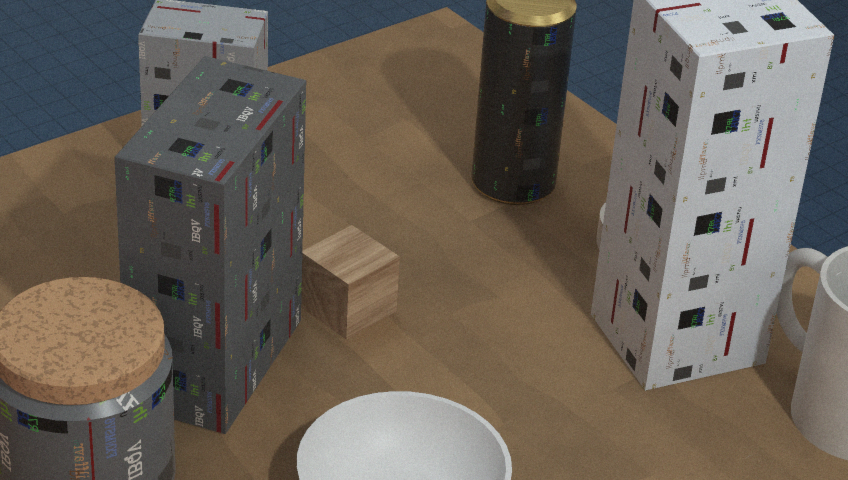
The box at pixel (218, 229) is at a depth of 93.5 centimeters.
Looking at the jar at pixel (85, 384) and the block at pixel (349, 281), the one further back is the block.
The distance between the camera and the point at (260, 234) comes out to 98.8 centimeters.
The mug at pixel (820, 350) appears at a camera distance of 100.5 centimeters.
